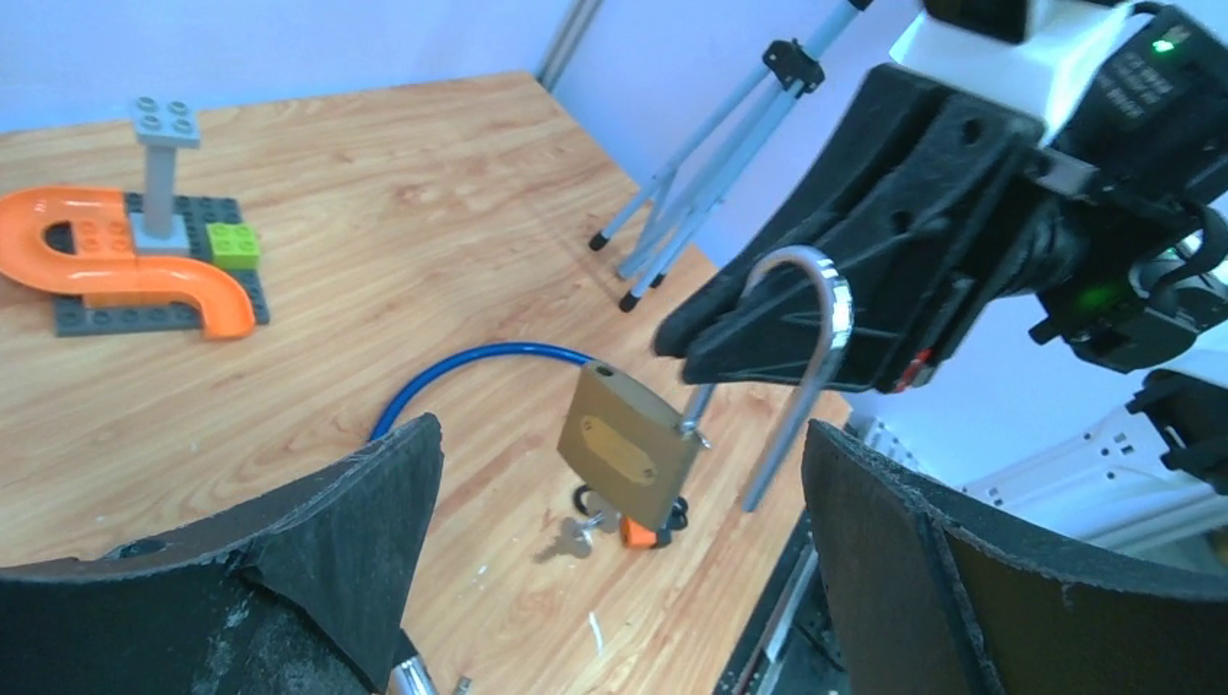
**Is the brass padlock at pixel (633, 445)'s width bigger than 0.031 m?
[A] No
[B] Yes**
[B] Yes

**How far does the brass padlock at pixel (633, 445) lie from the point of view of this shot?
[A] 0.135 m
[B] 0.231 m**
[B] 0.231 m

